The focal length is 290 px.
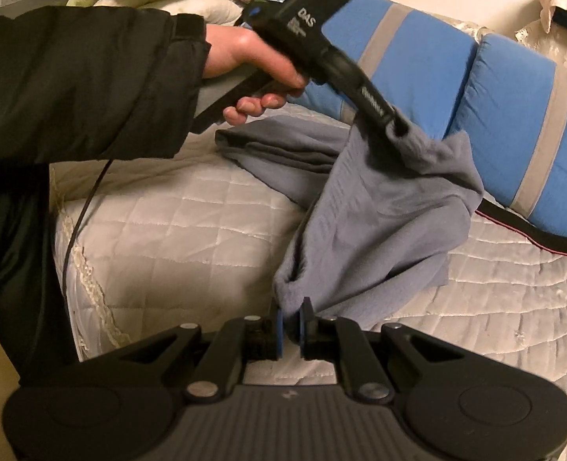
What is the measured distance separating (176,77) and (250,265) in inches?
5.82

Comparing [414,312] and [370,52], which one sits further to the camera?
[370,52]

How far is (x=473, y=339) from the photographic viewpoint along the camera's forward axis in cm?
17.5

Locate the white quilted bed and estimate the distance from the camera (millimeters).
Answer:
(163, 244), 226 millimeters

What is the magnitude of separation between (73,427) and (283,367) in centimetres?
13.8

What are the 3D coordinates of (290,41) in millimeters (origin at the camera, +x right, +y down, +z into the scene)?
(5, -130, 171)

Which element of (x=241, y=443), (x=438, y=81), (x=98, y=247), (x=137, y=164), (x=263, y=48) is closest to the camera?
(x=241, y=443)

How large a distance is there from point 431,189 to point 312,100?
46.5cm

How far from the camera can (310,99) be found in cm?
61.3

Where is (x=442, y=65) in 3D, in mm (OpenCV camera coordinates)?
(313, -329, 446)

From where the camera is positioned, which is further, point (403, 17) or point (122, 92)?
point (403, 17)

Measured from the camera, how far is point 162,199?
0.914 ft

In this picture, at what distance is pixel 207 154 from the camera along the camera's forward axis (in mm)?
374

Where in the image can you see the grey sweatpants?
[372, 220]

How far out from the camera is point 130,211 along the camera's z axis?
0.254 metres

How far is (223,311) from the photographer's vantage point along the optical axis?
0.600ft

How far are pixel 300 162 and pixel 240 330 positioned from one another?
0.285m

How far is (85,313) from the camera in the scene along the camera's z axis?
17.9 centimetres

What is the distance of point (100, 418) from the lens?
4.0 centimetres
